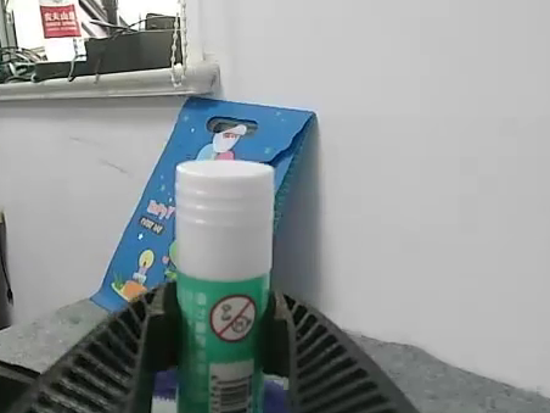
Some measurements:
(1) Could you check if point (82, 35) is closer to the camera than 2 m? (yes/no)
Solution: yes
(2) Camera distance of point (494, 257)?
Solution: 44.8 cm
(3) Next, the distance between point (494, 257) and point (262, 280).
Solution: 37.4 cm
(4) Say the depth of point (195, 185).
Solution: 11.2 cm
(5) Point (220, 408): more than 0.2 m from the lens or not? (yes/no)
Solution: no
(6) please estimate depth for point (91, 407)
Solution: 8.7 cm
